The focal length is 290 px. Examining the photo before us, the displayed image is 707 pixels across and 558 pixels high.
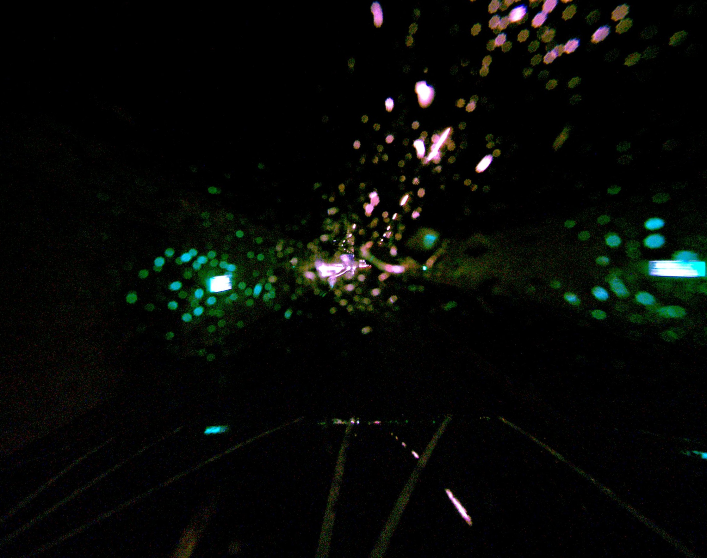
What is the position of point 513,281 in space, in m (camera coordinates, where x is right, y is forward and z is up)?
(6.72, 12.21, -0.07)

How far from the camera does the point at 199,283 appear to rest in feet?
17.8

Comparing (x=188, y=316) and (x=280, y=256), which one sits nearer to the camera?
(x=188, y=316)

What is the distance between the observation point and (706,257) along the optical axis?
210 inches

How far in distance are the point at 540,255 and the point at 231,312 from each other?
1038cm

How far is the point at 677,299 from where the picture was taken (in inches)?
230

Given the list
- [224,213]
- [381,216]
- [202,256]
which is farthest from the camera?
[381,216]

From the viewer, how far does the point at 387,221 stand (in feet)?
65.1

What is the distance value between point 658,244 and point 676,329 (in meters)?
1.78

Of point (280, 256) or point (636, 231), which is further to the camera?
point (280, 256)

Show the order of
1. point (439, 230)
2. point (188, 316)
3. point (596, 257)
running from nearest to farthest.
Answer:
1. point (188, 316)
2. point (596, 257)
3. point (439, 230)

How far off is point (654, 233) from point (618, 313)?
2.07 meters

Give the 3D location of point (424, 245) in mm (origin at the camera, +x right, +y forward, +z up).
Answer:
(7589, 31402, 3666)

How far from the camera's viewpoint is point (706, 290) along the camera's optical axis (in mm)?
5346

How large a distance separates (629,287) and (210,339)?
956 centimetres

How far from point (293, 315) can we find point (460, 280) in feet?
41.8

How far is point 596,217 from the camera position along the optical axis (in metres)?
7.83

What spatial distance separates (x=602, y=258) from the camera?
301 inches

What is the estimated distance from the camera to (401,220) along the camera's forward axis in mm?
19512

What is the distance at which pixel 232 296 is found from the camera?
22.7ft

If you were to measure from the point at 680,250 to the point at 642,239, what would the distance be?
2.67 feet

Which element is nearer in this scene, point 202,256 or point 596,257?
point 202,256

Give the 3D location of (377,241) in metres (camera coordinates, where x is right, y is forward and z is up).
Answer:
(3.02, 38.25, 5.01)
